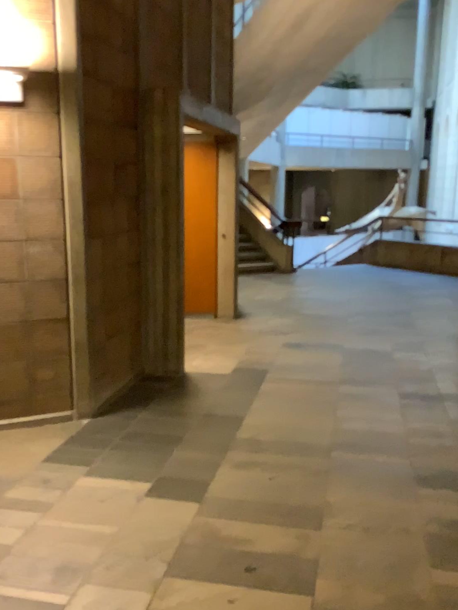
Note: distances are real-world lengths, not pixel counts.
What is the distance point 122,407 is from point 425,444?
205 centimetres

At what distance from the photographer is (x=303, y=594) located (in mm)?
2509

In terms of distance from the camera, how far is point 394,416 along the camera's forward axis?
453 cm

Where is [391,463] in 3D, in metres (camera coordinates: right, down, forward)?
(0.93, 0.92, 3.76)

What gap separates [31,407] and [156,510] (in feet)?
4.87

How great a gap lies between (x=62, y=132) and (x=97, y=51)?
0.59m

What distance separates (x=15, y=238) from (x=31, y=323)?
542 mm

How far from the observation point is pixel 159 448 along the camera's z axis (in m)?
3.90

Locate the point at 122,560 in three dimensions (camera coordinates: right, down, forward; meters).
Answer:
(-0.45, 1.08, 2.72)

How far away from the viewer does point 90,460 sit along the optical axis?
3695 mm

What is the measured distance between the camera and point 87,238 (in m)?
4.29

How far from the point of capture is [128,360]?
16.0ft

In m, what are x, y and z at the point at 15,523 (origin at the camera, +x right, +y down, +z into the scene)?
(-0.99, 1.02, 3.00)

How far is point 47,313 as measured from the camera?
13.7 feet

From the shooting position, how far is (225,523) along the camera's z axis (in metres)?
3.04

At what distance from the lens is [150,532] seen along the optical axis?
2945 mm

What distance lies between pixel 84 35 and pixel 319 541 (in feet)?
10.6
